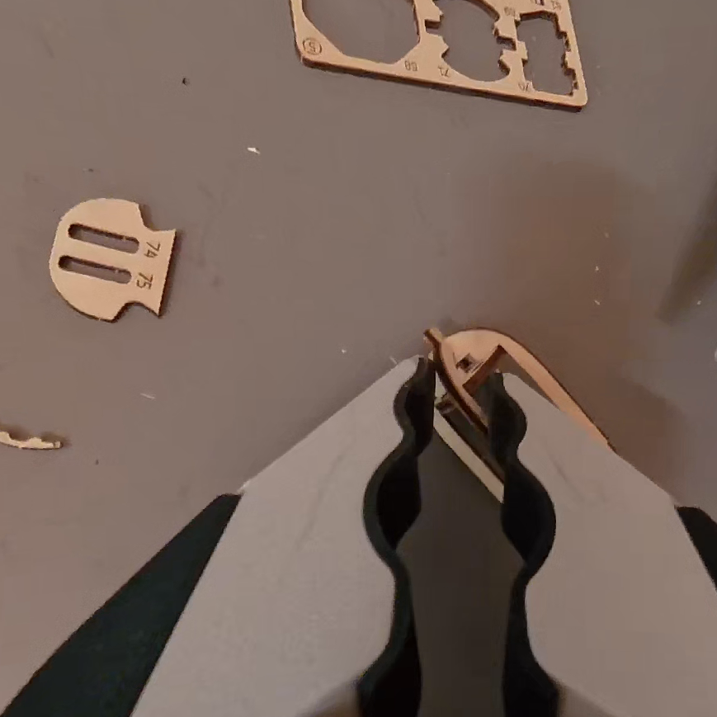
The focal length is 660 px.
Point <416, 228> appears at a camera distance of 7.2 in.
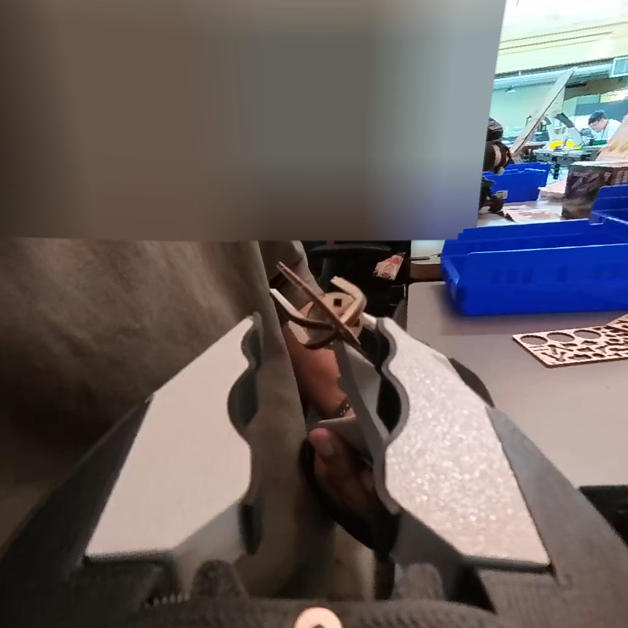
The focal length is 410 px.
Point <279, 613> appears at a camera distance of 1.9 in.
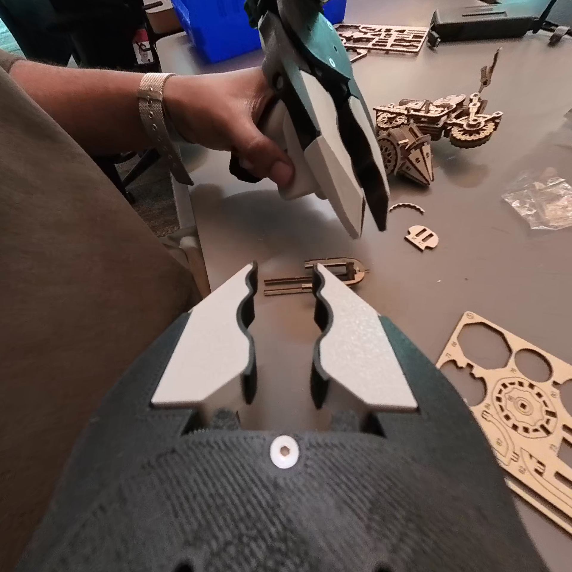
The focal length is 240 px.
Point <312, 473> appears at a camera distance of 1.8 in.
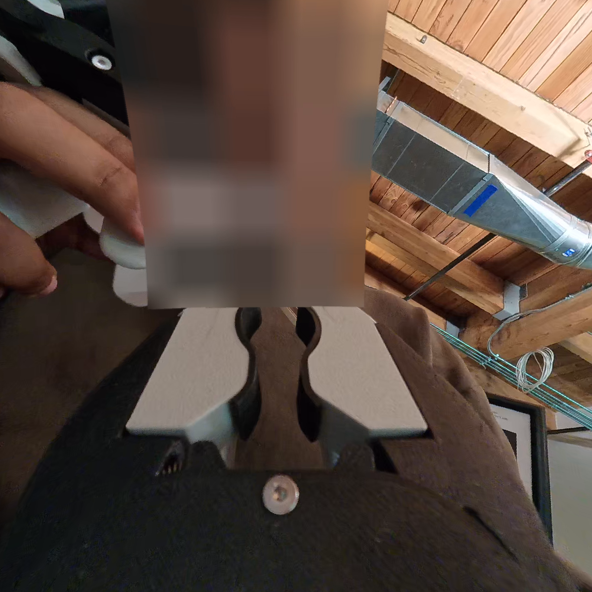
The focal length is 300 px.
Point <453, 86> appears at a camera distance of 70.7 in.
